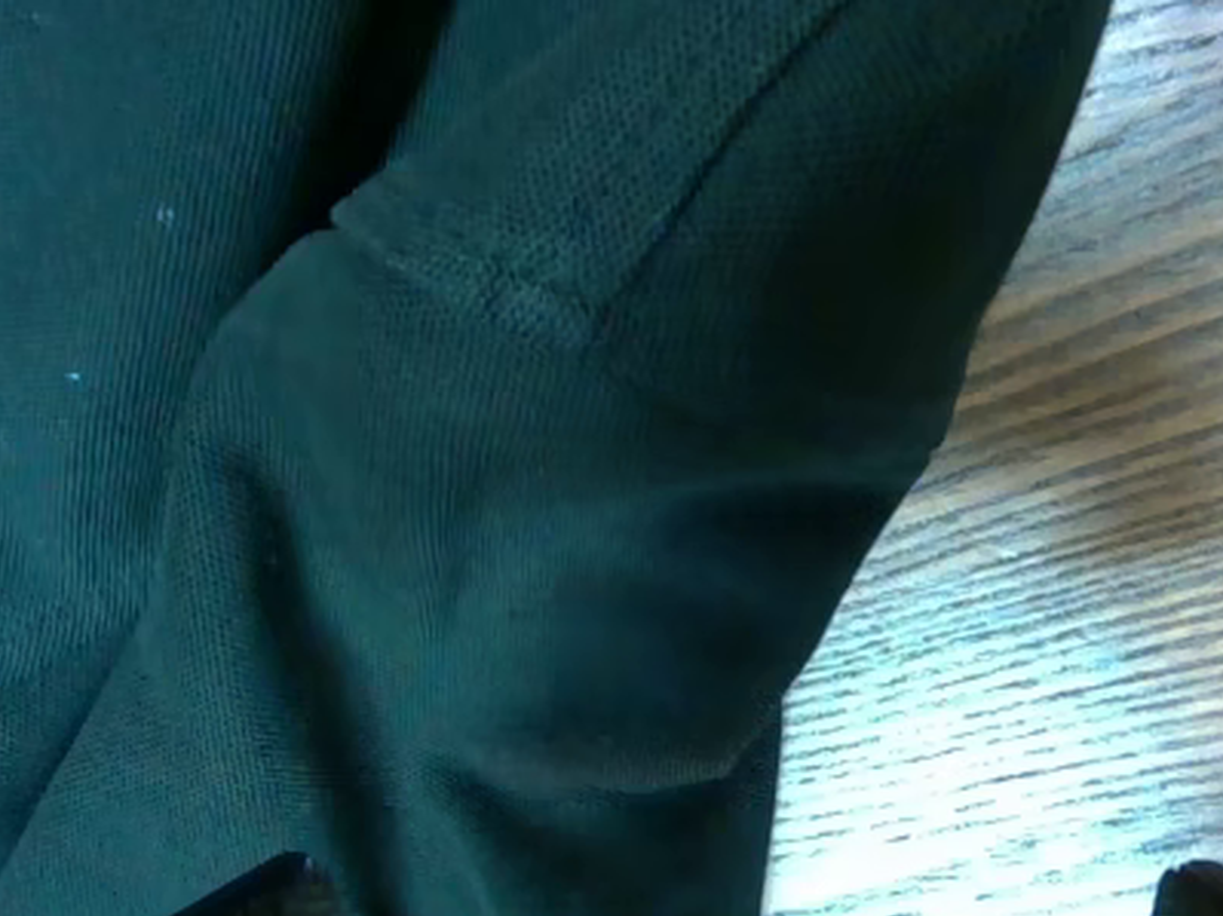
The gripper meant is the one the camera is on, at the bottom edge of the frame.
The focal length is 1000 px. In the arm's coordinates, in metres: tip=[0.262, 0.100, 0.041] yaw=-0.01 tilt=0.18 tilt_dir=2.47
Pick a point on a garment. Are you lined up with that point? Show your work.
Garment: at (255, 350)
Where the gripper would land: (794, 685)
Offset right in the picture ≈ -0.072 m
Offset up in the picture ≈ 0.045 m
Picture right, in the arm's axes = (cos(yaw), sin(yaw)) = (cos(-0.01), sin(-0.01)) = (1.000, -0.010)
Picture up, in the arm's axes = (-sin(yaw), cos(yaw)) = (0.010, 1.000)
Move = offset right × picture right + offset up × picture up = -0.072 × (1.000, -0.010) + 0.045 × (0.010, 1.000) = (-0.072, 0.046) m
Goal = tip + move = (0.262, 0.100) + (-0.072, 0.046) = (0.190, 0.146) m
Distance to move = √((-0.072)² + 0.046²) = 0.085 m
Lined up (within 0.02 m)? 0.085 ≥ 0.02, so no
